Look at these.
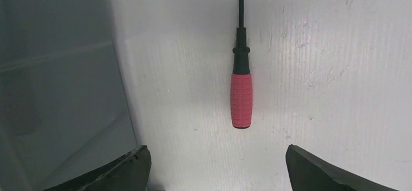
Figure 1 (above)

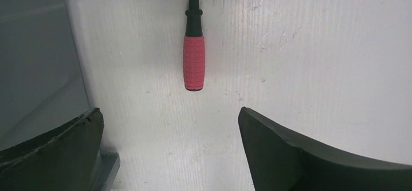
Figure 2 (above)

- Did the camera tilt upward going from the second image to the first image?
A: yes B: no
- A
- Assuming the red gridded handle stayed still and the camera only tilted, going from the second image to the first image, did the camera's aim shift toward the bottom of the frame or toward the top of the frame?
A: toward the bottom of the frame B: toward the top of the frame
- B
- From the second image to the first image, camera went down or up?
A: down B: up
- B
